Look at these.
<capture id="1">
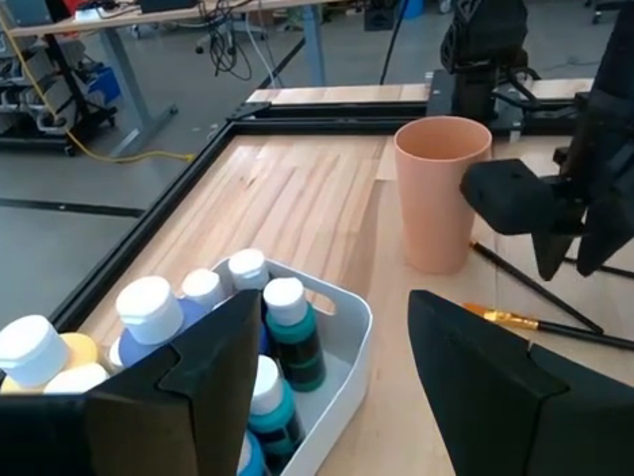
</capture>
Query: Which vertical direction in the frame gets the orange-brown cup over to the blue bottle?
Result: down
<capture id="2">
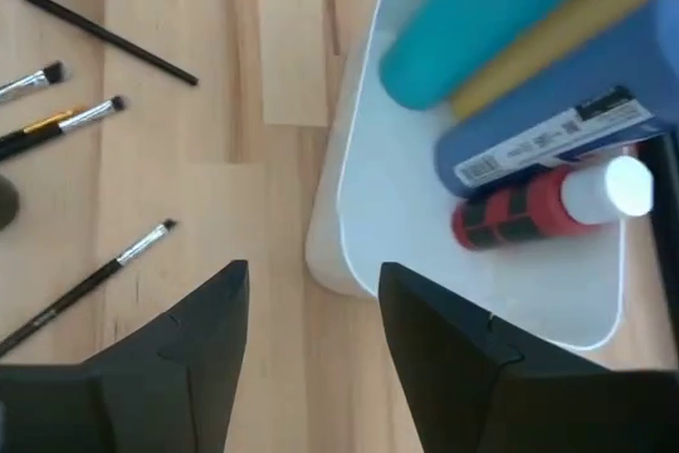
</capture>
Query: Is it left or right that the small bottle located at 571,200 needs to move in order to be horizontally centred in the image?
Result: left
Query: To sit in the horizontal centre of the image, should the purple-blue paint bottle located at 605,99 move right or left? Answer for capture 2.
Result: left
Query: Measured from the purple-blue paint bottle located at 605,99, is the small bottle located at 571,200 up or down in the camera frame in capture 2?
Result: down
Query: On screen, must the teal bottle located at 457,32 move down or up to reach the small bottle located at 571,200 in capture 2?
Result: down
